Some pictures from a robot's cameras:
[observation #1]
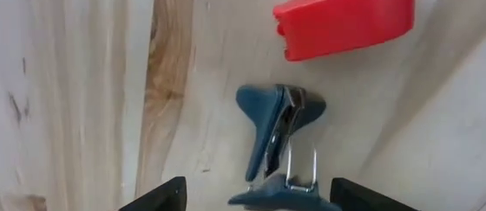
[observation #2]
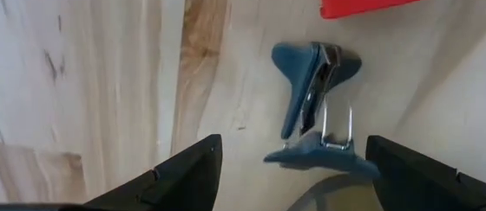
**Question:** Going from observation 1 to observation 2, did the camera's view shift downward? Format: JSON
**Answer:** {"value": "yes"}

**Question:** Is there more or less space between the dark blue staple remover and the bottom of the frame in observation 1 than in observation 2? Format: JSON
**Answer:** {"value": "less"}

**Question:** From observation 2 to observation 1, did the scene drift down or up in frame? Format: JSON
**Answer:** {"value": "down"}

